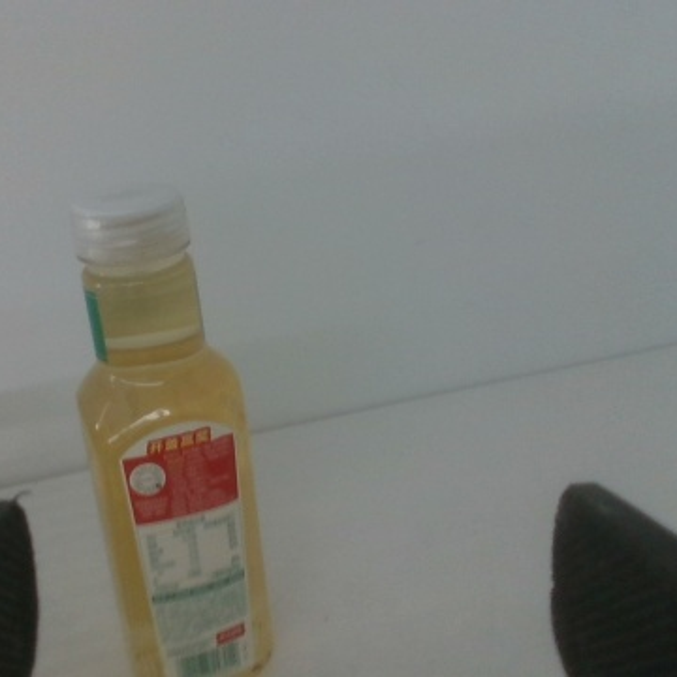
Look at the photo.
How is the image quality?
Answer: The photo is dim and slightly blurry, with muted colours.
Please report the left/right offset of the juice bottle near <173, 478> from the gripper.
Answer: Roughly 4 centimetres left for the juice bottle near <173, 478>.
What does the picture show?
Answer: A clear bottle of yellowish liquid with a red and white label stands on a white surface, with dark gripper fingers at the edges.
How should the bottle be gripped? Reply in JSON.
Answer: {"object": "bottle", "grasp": "around the sides of the body", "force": "firm but gentle", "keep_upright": true}
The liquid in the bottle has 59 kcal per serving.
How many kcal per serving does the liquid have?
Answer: 59 kcal
